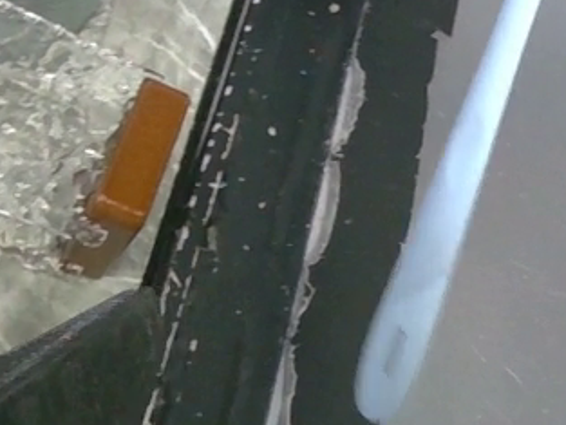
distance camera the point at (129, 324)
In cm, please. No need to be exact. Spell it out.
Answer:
fourteen centimetres
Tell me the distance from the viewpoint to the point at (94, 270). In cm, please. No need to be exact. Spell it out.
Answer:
thirty-four centimetres
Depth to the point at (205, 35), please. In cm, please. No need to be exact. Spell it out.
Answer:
forty-one centimetres
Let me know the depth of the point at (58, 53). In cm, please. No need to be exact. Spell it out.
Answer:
thirty-eight centimetres
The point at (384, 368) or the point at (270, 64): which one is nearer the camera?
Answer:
the point at (384, 368)
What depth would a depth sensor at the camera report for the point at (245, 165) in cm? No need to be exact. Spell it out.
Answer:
forty centimetres
